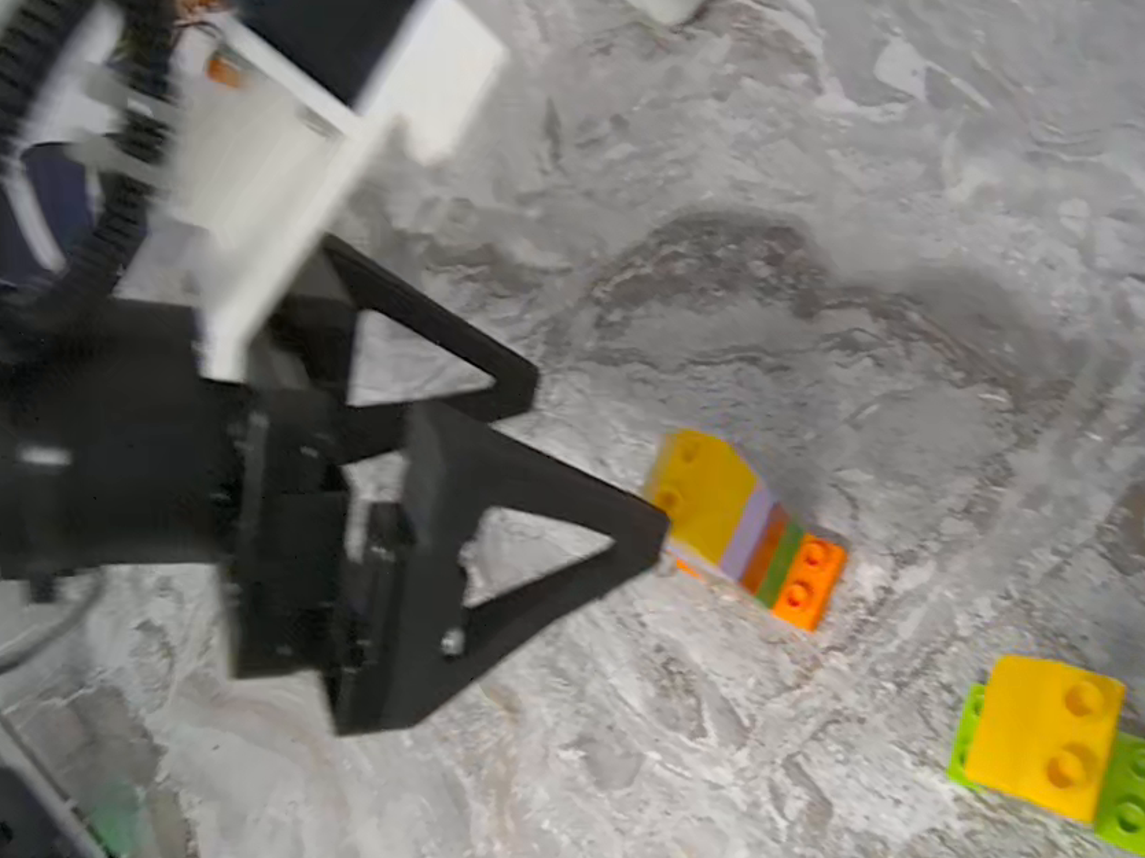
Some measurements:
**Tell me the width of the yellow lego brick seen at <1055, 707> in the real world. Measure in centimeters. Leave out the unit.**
3.2

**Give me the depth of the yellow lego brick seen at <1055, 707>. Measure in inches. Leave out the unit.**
8.7

